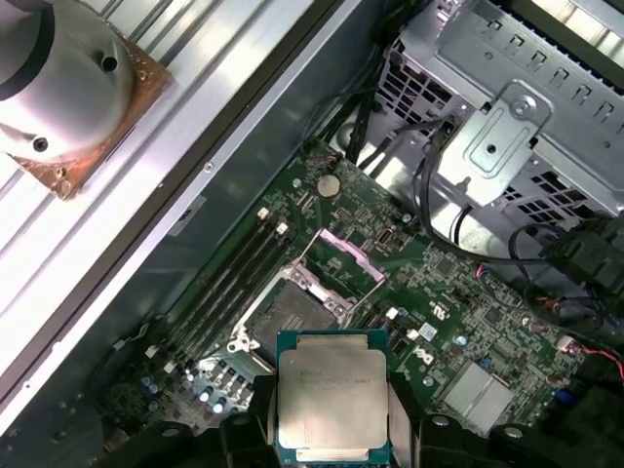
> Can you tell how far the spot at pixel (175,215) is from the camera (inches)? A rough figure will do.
Around 7 inches
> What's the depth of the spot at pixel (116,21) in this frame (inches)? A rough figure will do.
Around 15 inches
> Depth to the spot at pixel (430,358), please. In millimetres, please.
Around 329 millimetres
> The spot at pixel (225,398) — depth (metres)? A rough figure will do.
Around 0.33 metres
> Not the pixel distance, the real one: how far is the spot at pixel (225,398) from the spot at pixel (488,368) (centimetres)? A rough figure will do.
Around 23 centimetres
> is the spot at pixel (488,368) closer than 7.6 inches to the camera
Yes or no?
No
